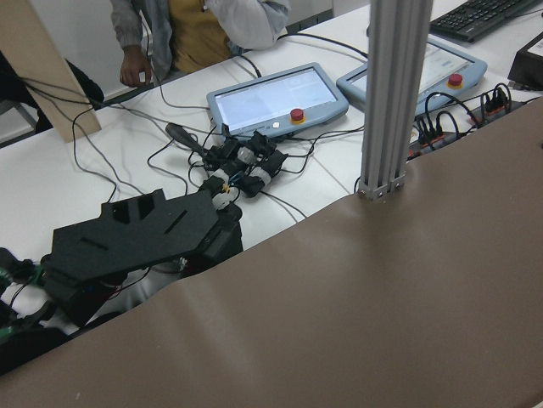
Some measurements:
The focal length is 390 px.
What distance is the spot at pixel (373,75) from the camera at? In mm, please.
450 millimeters

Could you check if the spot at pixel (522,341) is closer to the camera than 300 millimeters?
no

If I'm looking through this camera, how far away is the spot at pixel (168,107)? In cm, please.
100.4 centimeters

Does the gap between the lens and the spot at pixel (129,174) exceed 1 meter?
no

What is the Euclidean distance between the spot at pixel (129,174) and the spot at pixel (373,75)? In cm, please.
59.7 centimeters

